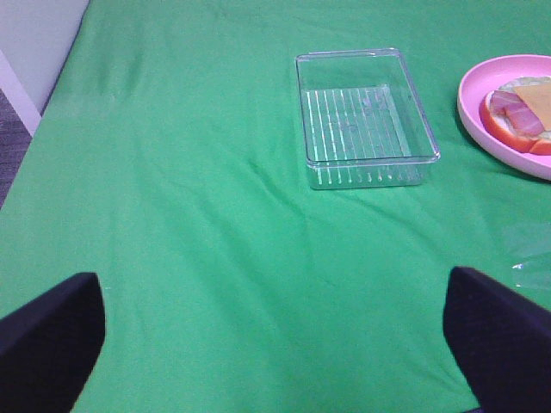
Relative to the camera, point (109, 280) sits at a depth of 0.394 m.
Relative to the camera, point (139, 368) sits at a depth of 0.344 m.
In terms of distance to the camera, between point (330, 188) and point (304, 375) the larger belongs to point (330, 188).
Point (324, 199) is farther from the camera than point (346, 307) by 0.078 m.
